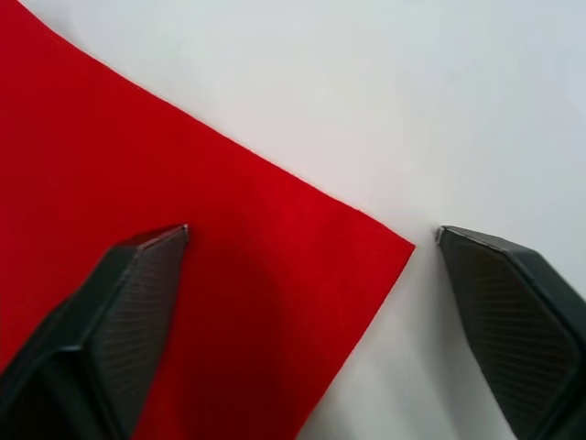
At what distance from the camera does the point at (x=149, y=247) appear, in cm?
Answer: Somewhere near 7.4 cm.
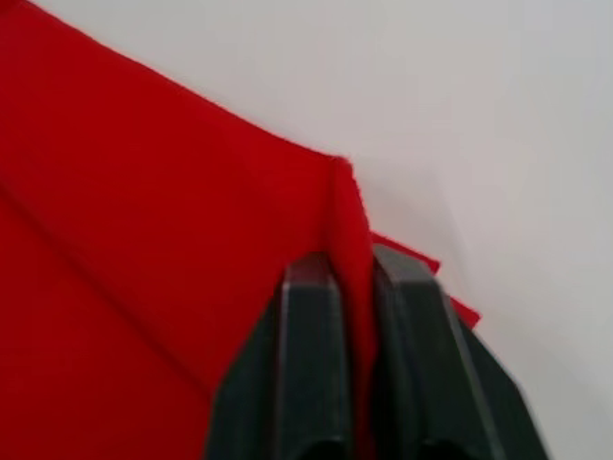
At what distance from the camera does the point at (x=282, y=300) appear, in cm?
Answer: Somewhere near 6.9 cm.
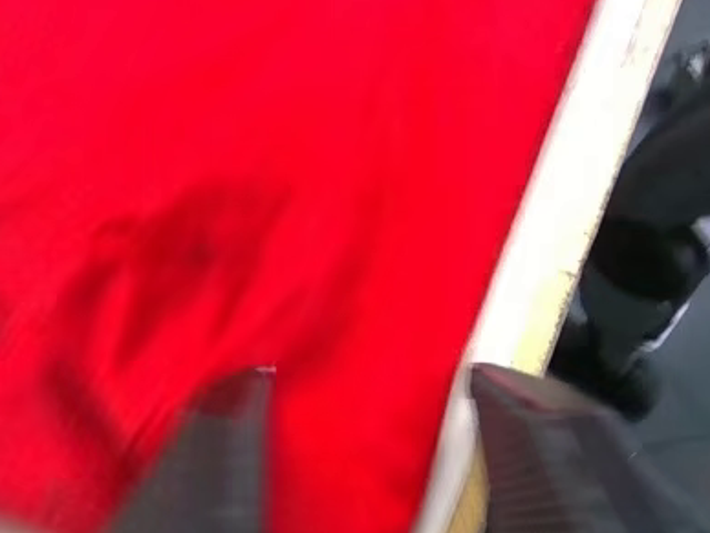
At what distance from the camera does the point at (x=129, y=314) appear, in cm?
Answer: Somewhere near 10.3 cm.
